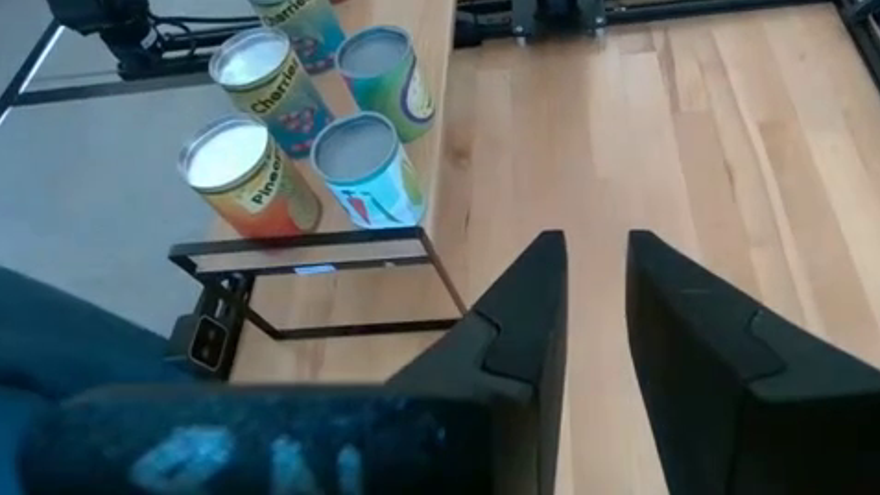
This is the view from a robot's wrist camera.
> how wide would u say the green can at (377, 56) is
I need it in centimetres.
5.6 cm.
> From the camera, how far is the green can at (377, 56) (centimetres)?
49.2 cm.
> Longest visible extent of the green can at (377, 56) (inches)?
4.0 in.
